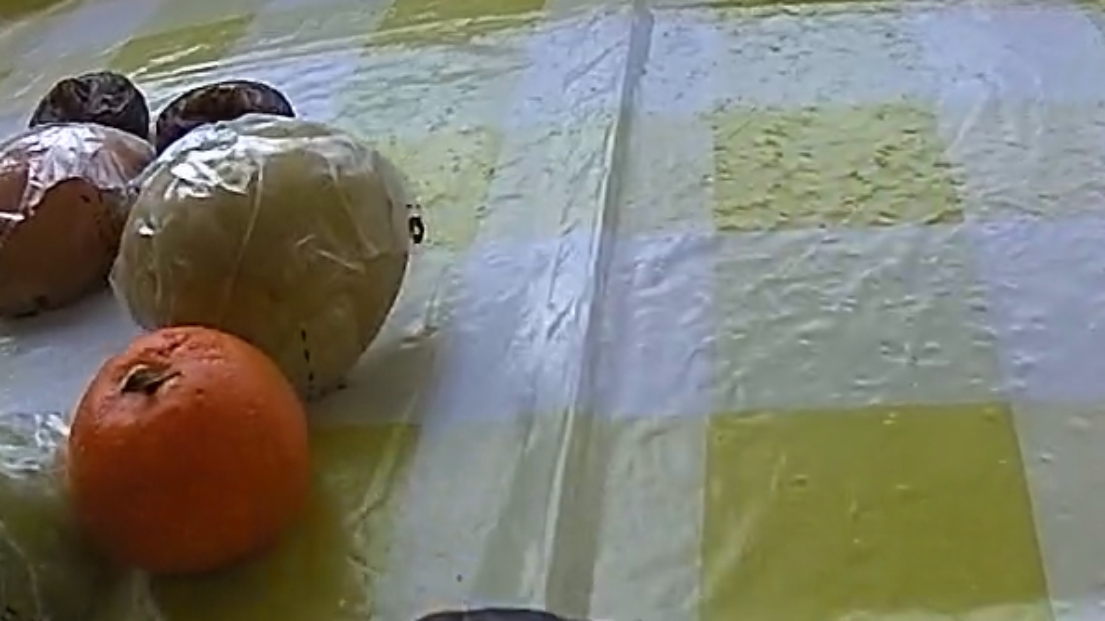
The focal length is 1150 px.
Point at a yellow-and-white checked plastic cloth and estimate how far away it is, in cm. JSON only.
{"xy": [1087, 108], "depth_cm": 26.4}
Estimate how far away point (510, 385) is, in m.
0.225
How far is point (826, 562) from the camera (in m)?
0.181
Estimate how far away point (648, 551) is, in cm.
18.9
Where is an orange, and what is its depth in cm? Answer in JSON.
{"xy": [188, 436], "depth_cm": 18.4}
